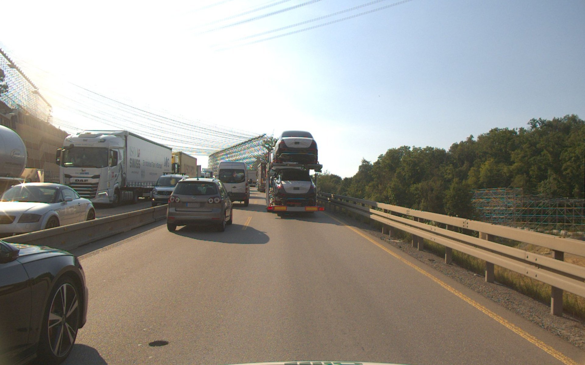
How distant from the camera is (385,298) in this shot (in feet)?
21.8

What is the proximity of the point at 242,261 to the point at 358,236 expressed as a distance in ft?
18.1

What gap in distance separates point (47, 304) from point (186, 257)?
5983 mm

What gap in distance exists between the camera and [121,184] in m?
26.6

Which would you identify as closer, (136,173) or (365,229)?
(365,229)

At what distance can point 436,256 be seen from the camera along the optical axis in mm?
10896

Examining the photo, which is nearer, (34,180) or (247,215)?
(34,180)

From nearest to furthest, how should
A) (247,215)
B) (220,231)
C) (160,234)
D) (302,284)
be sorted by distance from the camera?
(302,284) < (160,234) < (220,231) < (247,215)

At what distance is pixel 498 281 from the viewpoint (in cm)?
828

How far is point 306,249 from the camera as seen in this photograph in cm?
1137

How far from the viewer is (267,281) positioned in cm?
768

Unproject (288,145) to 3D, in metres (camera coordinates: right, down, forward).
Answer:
(-0.36, -1.38, 20.98)

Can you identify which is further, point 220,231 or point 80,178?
point 80,178

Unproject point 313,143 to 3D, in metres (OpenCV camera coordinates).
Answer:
(0.68, -1.47, 21.26)

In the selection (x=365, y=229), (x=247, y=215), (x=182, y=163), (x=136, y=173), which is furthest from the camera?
(x=182, y=163)

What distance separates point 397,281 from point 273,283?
2012 mm

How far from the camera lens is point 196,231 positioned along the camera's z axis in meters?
14.8

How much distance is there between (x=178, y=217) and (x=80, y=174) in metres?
12.4

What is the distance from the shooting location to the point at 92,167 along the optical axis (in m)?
24.4

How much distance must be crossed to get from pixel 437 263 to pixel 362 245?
9.68ft

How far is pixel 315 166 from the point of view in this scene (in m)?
24.4

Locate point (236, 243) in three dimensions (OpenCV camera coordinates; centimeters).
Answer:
(-153, 153, 1229)

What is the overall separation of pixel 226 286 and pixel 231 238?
612 centimetres
